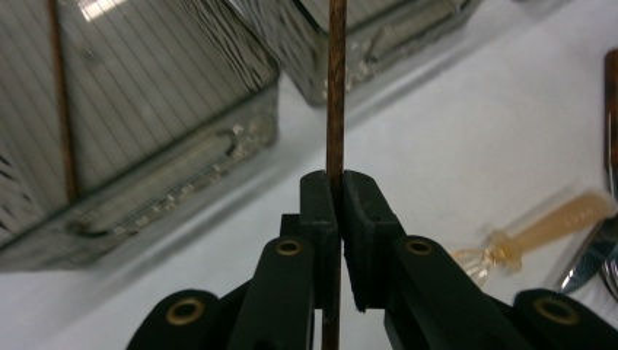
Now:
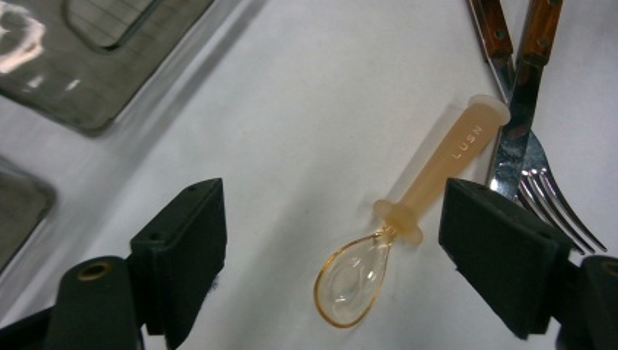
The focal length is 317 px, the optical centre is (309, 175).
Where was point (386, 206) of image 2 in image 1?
[502, 237]
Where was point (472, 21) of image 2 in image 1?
[605, 133]
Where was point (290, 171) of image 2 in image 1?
[438, 185]
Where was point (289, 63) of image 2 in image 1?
[460, 111]
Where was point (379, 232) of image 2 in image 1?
[488, 252]
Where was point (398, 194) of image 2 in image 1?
[509, 233]
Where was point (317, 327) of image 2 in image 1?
hidden
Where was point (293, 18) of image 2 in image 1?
[472, 81]
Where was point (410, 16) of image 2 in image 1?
[557, 112]
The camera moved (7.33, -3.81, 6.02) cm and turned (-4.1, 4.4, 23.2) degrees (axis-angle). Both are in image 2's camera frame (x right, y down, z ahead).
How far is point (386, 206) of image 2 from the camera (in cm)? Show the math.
In image 1: (502, 237)
Lens distortion: small
With the camera's turn undone = (502, 237) rotated by (4.1, -4.4, -23.2) degrees = (474, 140)
Shift in x = 474 - 386 = 88 px
Pixels from centre = 474 - 309 = 165 px
Depth = (focal length × move right - pixels from centre × move ahead) / shift = (317 × 7.33 - 165 × 6.02) / 88 = (2323.61 - 993.3) / 88 = 1330.31 / 88 = 15.1 cm
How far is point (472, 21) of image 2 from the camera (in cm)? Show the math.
In image 1: (605, 133)
Lens distortion: small
With the camera's turn undone = (605, 133) rotated by (4.1, -4.4, -23.2) degrees = (527, 9)
Shift in x = 527 - 472 = 55 px
Pixels from centre = 527 - 309 = 218 px
Depth = (focal length × move right - pixels from centre × move ahead) / shift = (317 × 7.33 - 218 × 6.02) / 55 = (2323.61 - 1312.36) / 55 = 1011.25 / 55 = 18.4 cm
